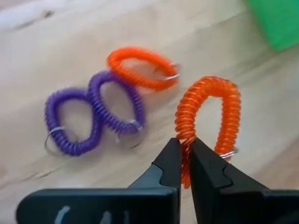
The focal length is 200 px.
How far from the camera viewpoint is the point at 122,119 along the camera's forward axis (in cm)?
18.7

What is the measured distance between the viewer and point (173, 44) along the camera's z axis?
20.1 cm

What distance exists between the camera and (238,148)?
18.6cm

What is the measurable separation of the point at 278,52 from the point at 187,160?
0.610 ft

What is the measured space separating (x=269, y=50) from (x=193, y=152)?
182 millimetres

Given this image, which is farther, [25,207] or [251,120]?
[251,120]

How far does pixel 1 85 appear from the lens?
0.619 ft

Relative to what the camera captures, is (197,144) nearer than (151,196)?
No

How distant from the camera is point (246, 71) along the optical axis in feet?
0.653

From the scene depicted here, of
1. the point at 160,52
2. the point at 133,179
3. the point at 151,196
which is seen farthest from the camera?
the point at 160,52

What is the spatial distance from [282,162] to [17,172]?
0.240 m

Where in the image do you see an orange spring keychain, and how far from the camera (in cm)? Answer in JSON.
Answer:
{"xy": [210, 112], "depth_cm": 19.1}

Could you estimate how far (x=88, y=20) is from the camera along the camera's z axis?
202mm

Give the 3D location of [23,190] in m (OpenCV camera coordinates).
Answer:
(-0.103, 0.065, 0.174)

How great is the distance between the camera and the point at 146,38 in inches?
7.90

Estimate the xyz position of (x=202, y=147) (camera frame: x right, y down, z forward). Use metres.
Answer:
(0.024, 0.016, 0.090)

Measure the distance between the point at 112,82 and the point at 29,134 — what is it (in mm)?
83

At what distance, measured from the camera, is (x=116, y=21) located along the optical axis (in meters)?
0.203
